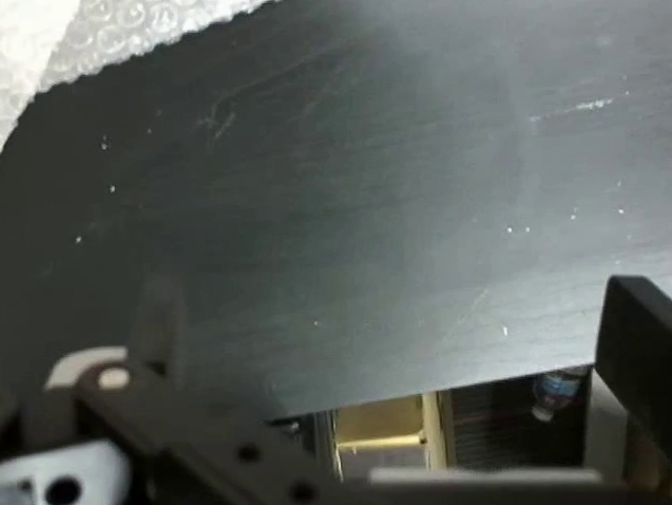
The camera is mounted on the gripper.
How far away from the viewer does the point at column 475, row 178 sit? No need to be exact.
Answer: The range from the camera to the point at column 475, row 178 is 31cm.
How far back from the lens is the point at column 469, row 305? No need to be exact.
Answer: From the viewpoint of this photo, the point at column 469, row 305 is 33cm away.
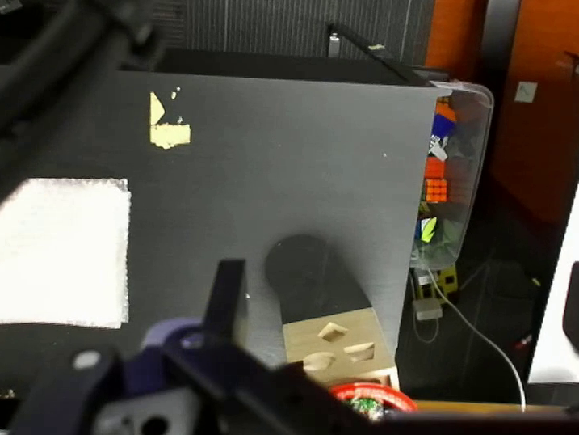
How far away from the viewer does the point at column 237, row 245 sit? No need to be exact.
Answer: The range from the camera to the point at column 237, row 245 is 84cm.
How far back from the lens is the point at column 437, row 363? No need to be exact.
Answer: From the viewpoint of this photo, the point at column 437, row 363 is 206cm away.
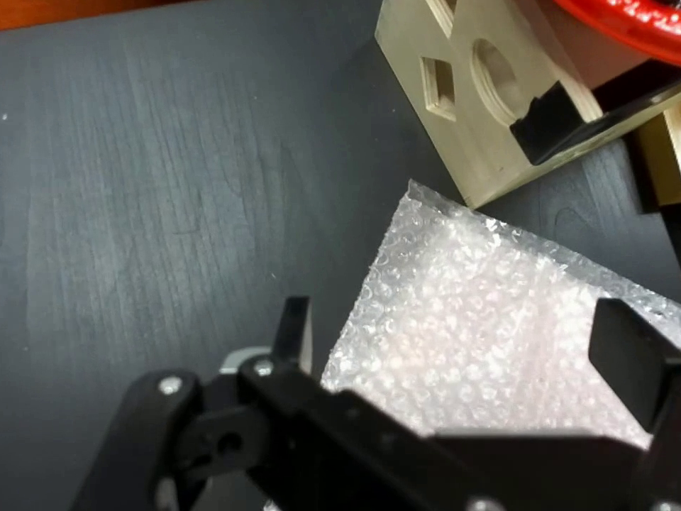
How far away from the viewer does the point at column 74, row 74 sit? No need to be exact.
Answer: The range from the camera to the point at column 74, row 74 is 34cm.
How far back from the lens is the point at column 130, row 353? No need to be exact.
Answer: From the viewpoint of this photo, the point at column 130, row 353 is 31cm away.
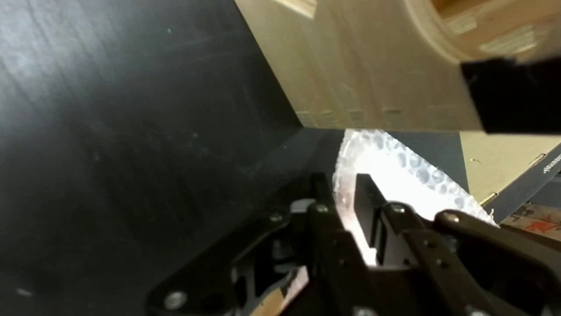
How far away from the viewer does the point at column 184, row 111 sit? No need to be exact.
Answer: The range from the camera to the point at column 184, row 111 is 15cm.
How far back from the lens is the point at column 477, row 195? No need to be exact.
Answer: From the viewpoint of this photo, the point at column 477, row 195 is 44cm away.
